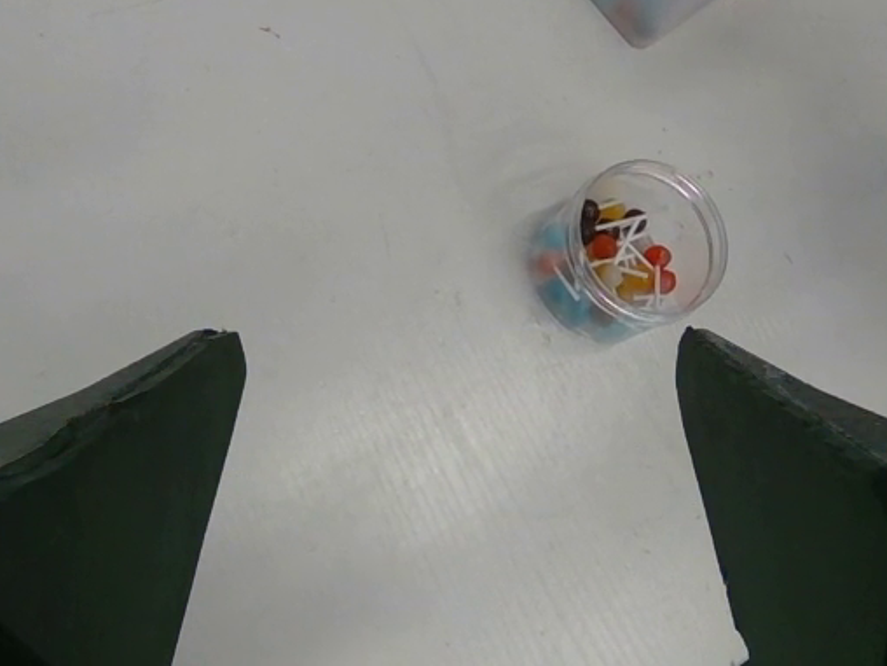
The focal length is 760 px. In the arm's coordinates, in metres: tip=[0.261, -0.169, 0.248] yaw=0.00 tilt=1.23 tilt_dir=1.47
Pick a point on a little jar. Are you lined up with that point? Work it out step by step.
Little jar: pixel (629, 247)
Going straight down, the gripper lands at: (320, 448)
Error right in the picture ≈ 0.145 m
Error up in the picture ≈ 0.101 m
Picture right, in the arm's axes = (cos(yaw), sin(yaw)) = (cos(0.00), sin(0.00)) = (1.000, 0.000)
Picture up, in the arm's axes = (-sin(yaw), cos(yaw)) = (0.000, 1.000)
Move = error right × picture right + error up × picture up = 0.145 × (1.000, 0.000) + 0.101 × (0.000, 1.000) = (0.145, 0.101) m
Target = tip + move = (0.261, -0.169) + (0.145, 0.101) = (0.406, -0.068) m
Length of the move = √(0.145² + 0.101²) = 0.177 m
Lined up (within 0.02 m)? 0.177 ≥ 0.02, so no
